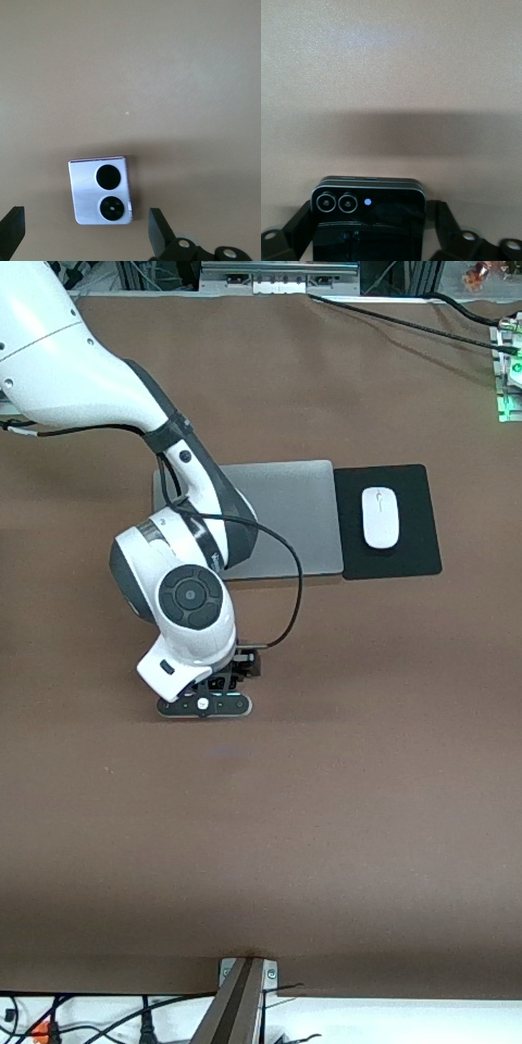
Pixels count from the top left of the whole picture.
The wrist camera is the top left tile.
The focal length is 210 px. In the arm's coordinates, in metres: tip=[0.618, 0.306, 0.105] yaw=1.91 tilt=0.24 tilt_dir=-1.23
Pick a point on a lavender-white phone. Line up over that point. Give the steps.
Lavender-white phone: at (100, 191)
Going straight down, the gripper lands at: (111, 176)
Error right in the image ~ -0.014 m
Error up in the image ~ -0.019 m
Image right, in the arm's axes = (cos(yaw), sin(yaw)) = (cos(1.91), sin(1.91)) = (-0.333, 0.943)
Image up, in the arm's axes = (-sin(yaw), cos(yaw)) = (-0.943, -0.333)
Move = error right * image right + error up * image up = -0.014 * (-0.333, 0.943) + (-0.019) * (-0.943, -0.333) = (0.023, -0.007) m
Goal = tip + move = (0.618, 0.306) + (0.023, -0.007) = (0.641, 0.299) m
Distance to move = sqrt(0.023**2 + (-0.007)**2) = 0.024 m
Lined up before moving (within 0.02 m)? 0.024 >= 0.02, so no
